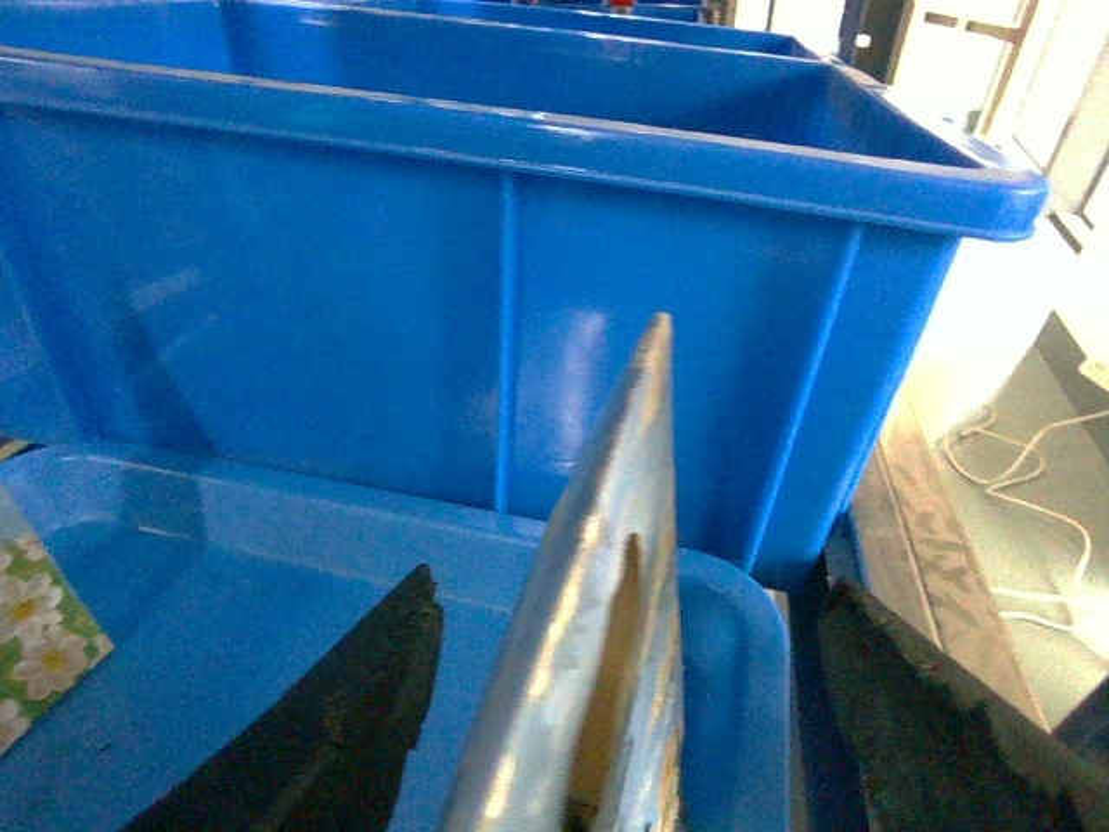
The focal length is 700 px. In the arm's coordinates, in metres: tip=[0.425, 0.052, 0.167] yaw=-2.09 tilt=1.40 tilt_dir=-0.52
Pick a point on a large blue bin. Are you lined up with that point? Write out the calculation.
Large blue bin: at (491, 215)
Spot straight below the gripper: (629, 584)
Offset right in the image ≈ -0.035 m
Offset up in the image ≈ 0.136 m
Image right, in the arm's axes = (cos(yaw), sin(yaw)) = (cos(-2.09), sin(-2.09)) = (-0.496, -0.868)
Image up, in the arm's axes = (-sin(yaw), cos(yaw)) = (0.868, -0.496)
Move = offset right × image right + offset up × image up = -0.035 × (-0.496, -0.868) + 0.136 × (0.868, -0.496) = (0.135, -0.037) m
New position = tip + move = (0.425, 0.052) + (0.135, -0.037) = (0.560, 0.015) m
Distance to move = √(0.135² + (-0.037)²) = 0.140 m
Lined up (within 0.02 m)? 0.140 ≥ 0.02, so no
